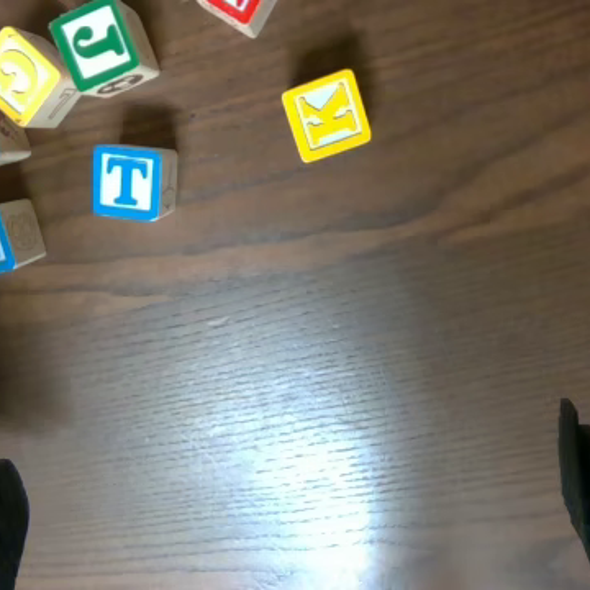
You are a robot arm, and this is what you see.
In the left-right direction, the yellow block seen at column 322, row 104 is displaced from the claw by 1.8cm to the right.
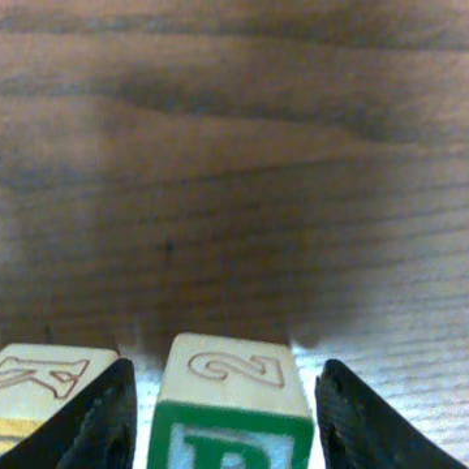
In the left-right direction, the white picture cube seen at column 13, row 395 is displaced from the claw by 4.3cm to the left.
